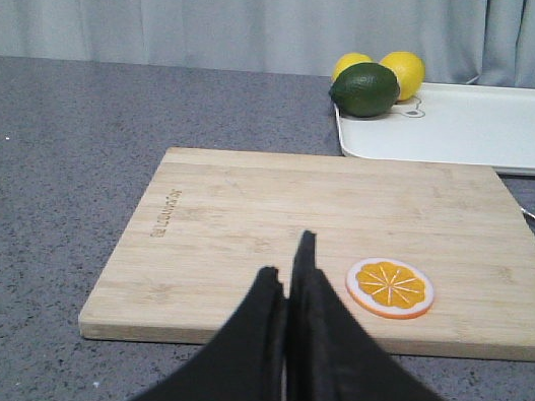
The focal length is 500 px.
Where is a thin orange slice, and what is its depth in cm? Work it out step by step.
Pixel: (387, 286)
Edges: (347, 274), (432, 302)
Span in pixels = √((432 - 347)² + (302 - 274)²) = 89 px
True span ≈ 5.8 cm
Distance = focal length × true span / span in pixels = 500 × 5.8 / 89 = 32.6 cm
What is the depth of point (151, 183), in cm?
43.9
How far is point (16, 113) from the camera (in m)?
0.595
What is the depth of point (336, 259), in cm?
36.2
